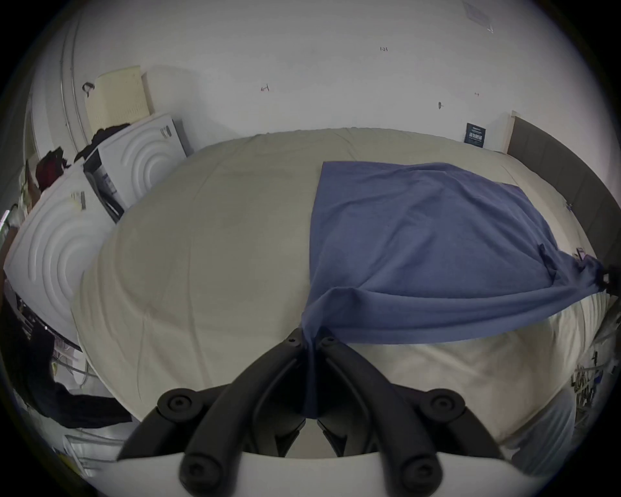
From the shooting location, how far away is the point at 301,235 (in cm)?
28.0

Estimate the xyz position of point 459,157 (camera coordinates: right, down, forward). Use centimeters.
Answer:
(57.6, -35.8, 50.1)

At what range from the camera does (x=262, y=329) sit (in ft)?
0.62

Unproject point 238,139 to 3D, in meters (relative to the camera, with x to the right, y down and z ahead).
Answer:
(-0.394, -0.599, 0.845)

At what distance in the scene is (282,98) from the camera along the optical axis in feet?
2.62

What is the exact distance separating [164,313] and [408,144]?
866mm

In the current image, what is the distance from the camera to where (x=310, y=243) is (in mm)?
261

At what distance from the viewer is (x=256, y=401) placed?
47mm

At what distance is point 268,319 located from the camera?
0.643 ft

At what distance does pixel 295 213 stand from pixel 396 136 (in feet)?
2.26

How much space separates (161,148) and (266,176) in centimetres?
88.6

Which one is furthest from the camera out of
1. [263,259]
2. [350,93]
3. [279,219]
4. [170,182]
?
[350,93]

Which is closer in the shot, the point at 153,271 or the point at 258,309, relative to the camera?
the point at 258,309

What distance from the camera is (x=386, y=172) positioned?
36.3 centimetres

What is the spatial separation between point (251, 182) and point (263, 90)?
81.6cm

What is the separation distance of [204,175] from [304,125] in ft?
2.29

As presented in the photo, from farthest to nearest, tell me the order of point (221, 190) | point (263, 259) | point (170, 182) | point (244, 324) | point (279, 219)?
point (170, 182)
point (221, 190)
point (279, 219)
point (263, 259)
point (244, 324)

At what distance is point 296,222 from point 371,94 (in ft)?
3.21

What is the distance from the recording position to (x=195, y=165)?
63.3cm

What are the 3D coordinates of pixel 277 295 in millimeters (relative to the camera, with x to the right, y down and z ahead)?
(-41, 56, 216)

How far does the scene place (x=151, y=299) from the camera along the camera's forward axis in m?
0.22

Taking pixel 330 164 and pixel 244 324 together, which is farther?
pixel 330 164

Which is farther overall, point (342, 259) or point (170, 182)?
point (170, 182)
